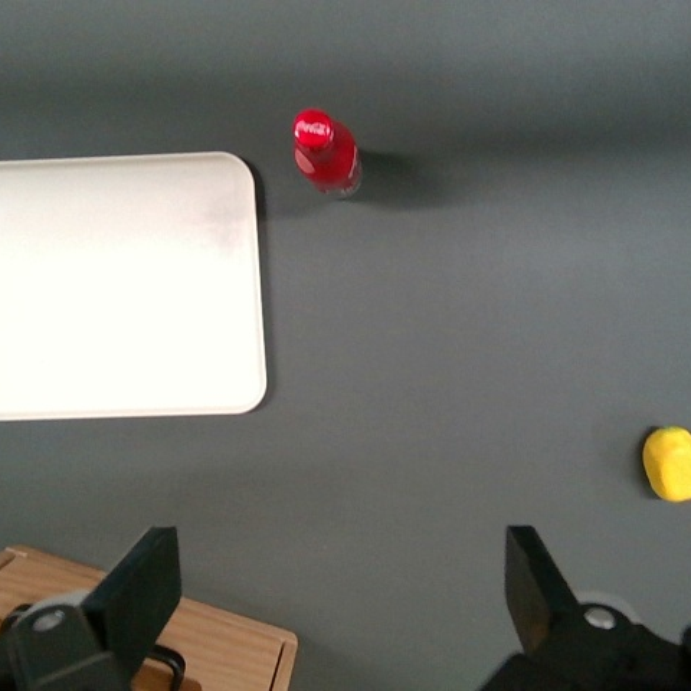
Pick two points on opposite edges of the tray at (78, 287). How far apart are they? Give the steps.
Physical span: about 27.0 cm
Edge pixels: (76, 158), (87, 417)
Apparent span = sqrt((87 - 76)^2 + (417 - 158)^2) = 259 px
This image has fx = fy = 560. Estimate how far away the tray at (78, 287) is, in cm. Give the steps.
Distance from the camera = focal length * physical span / apparent span = 560 * 27.0 / 259 = 58.4 cm
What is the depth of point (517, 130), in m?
0.551
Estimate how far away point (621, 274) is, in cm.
57.1
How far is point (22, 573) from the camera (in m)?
0.578
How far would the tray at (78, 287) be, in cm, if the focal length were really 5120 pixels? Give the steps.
Distance from the camera = focal length * physical span / apparent span = 5120 * 27.0 / 259 = 533.7 cm
